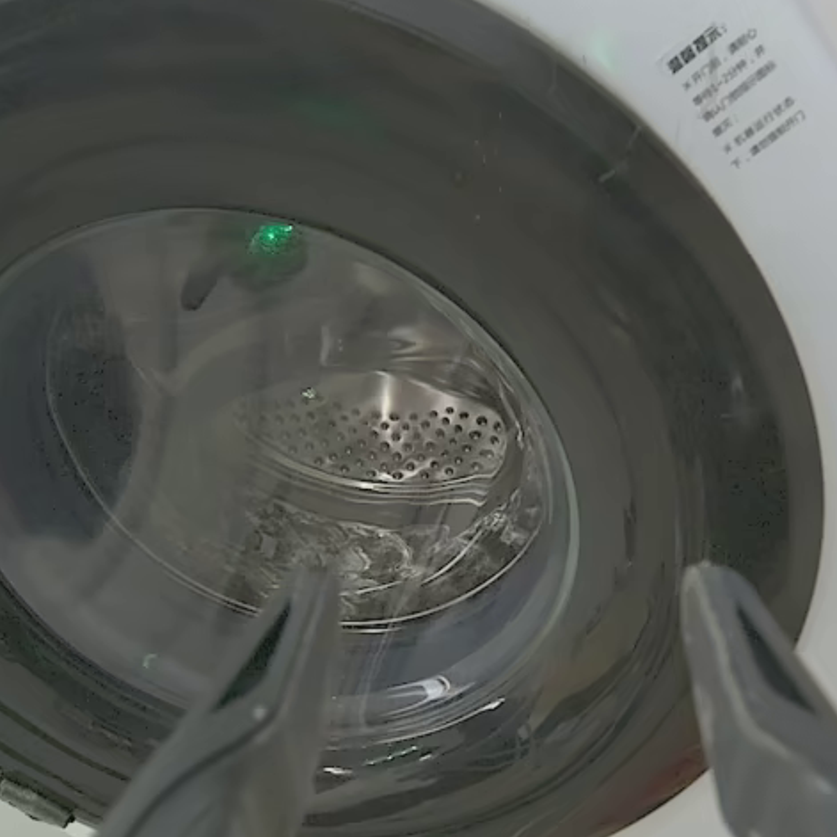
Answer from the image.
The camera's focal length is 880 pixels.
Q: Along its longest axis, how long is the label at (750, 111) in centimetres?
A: 4.6
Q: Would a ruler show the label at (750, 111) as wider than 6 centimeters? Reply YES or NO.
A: NO.
